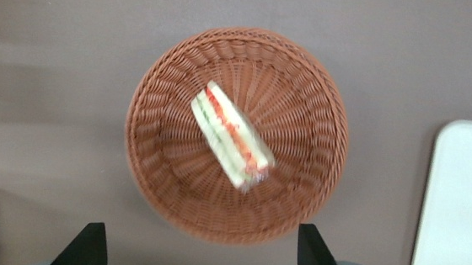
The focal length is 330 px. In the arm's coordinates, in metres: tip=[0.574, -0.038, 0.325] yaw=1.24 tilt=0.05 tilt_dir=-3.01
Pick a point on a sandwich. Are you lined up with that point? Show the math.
Sandwich: at (231, 136)
Going straight down, the gripper lands at: (222, 146)
Gap right in the picture ~ 0.011 m
Gap up in the picture ~ 0.011 m
Picture right, in the arm's axes = (cos(yaw), sin(yaw)) = (cos(1.24), sin(1.24)) = (0.325, 0.946)
Picture up, in the arm's axes = (-sin(yaw), cos(yaw)) = (-0.946, 0.325)
Move = gap right * picture right + gap up * picture up = 0.011 * (0.325, 0.946) + 0.011 * (-0.946, 0.325) = (-0.007, 0.014) m
Goal = tip + move = (0.574, -0.038) + (-0.007, 0.014) = (0.567, -0.024) m
Distance to move = sqrt((-0.007)**2 + 0.014**2) = 0.016 m
Lined up (within 0.02 m)? 0.016 < 0.02, so yes
